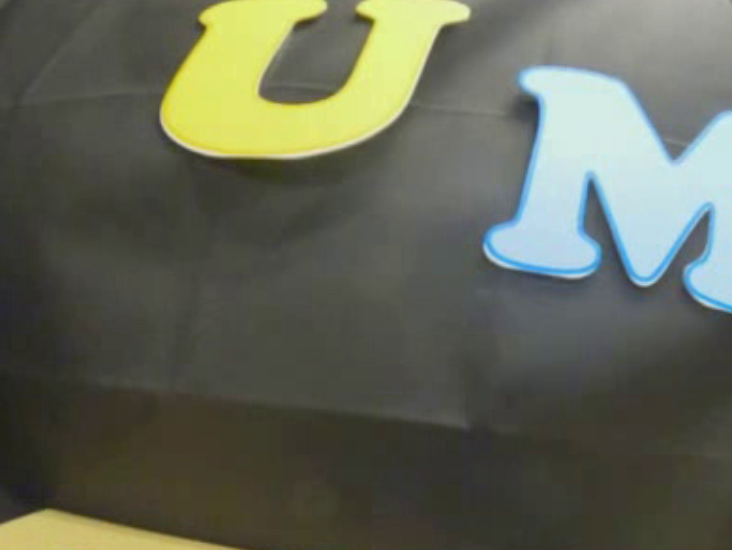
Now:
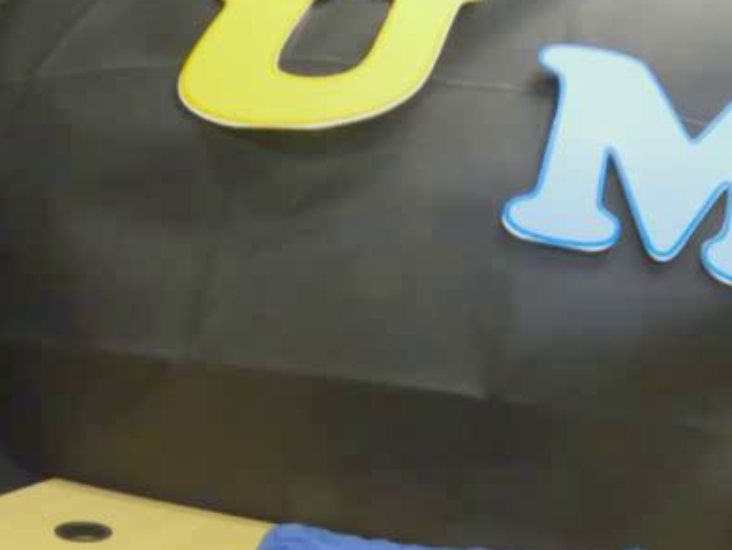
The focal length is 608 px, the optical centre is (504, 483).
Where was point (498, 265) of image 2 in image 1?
[480, 293]
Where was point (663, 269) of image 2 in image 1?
[645, 294]
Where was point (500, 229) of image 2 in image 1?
[481, 257]
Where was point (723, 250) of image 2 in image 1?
[706, 273]
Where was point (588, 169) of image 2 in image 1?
[569, 194]
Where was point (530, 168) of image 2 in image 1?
[511, 193]
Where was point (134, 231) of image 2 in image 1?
[120, 263]
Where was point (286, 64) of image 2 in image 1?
[266, 91]
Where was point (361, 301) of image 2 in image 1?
[345, 331]
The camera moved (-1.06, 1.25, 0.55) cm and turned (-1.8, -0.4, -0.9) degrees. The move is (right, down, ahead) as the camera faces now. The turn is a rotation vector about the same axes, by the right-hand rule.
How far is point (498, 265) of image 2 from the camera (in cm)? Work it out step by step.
Same point in image 1: (480, 293)
Lens distortion: too large to triangulate
Estimated depth ≈ 61.0 cm
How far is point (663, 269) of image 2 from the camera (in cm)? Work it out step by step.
Same point in image 1: (645, 294)
Lens distortion: too large to triangulate
Estimated depth ≈ 63.1 cm
